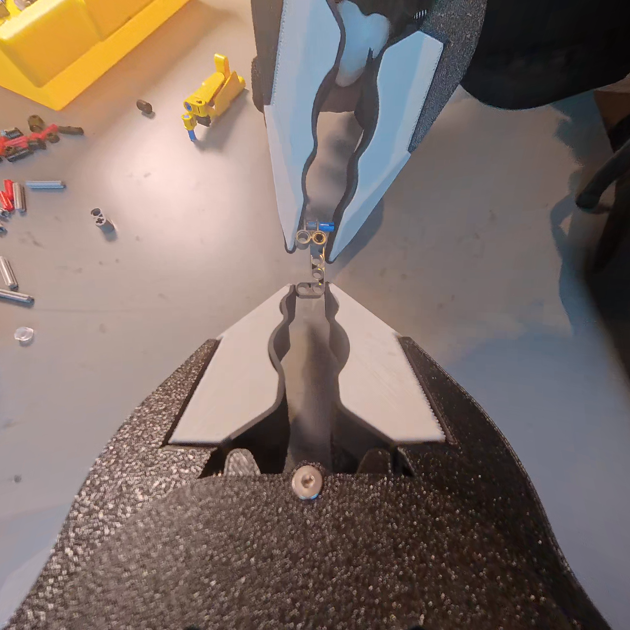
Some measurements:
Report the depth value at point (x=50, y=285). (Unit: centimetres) roughly 16.6 centimetres
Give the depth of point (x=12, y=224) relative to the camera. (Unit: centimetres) roughly 17.9 centimetres
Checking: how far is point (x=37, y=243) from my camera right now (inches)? roughly 6.9 inches
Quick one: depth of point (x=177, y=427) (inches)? roughly 2.6 inches
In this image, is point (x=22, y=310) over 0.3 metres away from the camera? nope
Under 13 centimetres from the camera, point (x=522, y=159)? nope
